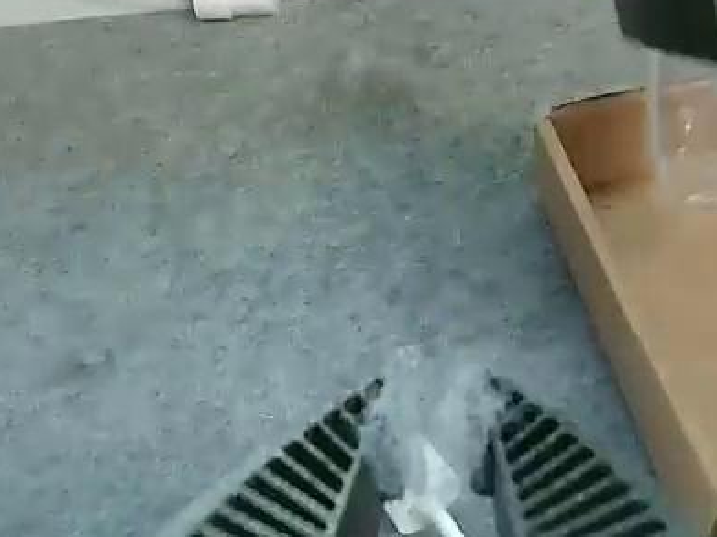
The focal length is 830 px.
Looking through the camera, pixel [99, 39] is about 43.3 cm away.
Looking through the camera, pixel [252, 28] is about 42.3 cm away.
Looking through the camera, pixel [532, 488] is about 10.5 cm away.
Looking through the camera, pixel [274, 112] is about 37.8 cm away.
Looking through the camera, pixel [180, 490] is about 26.4 cm away.
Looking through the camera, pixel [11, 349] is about 31.0 cm away.
